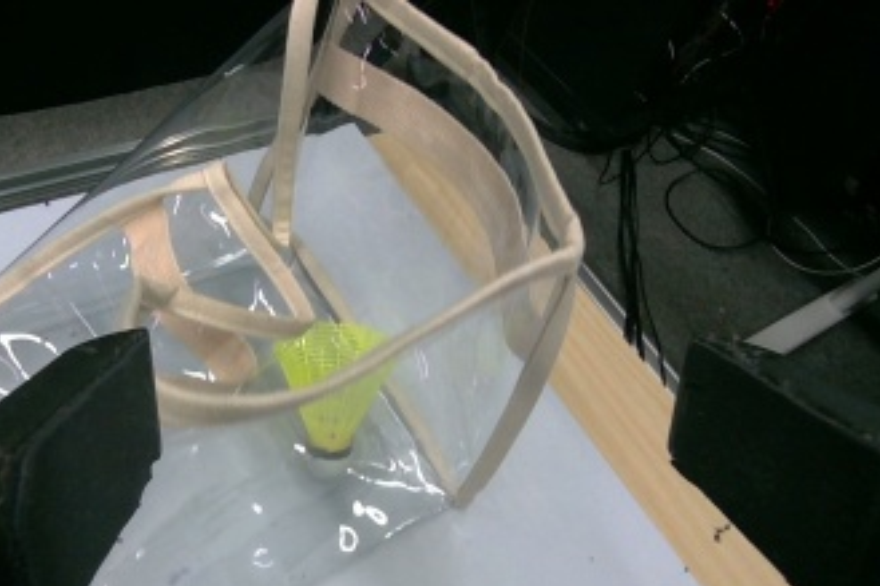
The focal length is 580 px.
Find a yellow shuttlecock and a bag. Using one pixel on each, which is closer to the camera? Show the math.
Yellow shuttlecock: at (306, 359), depth ≈ 30.2 cm
Bag: at (330, 234), depth ≈ 42.6 cm
Depths: 30.2 < 42.6
Closer to the camera: yellow shuttlecock
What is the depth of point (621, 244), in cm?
137.4
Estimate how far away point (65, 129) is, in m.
1.311
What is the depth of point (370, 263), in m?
0.418
